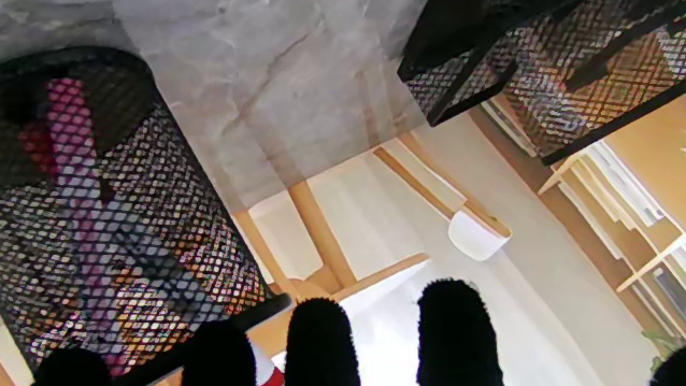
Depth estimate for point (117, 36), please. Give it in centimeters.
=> Around 19 cm
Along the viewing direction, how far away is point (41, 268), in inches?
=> Around 7 in
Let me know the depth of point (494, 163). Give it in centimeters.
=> Around 56 cm
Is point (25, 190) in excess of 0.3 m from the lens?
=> No
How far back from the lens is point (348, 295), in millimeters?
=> Around 462 mm
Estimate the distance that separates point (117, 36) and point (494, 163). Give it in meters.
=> Around 0.43 m
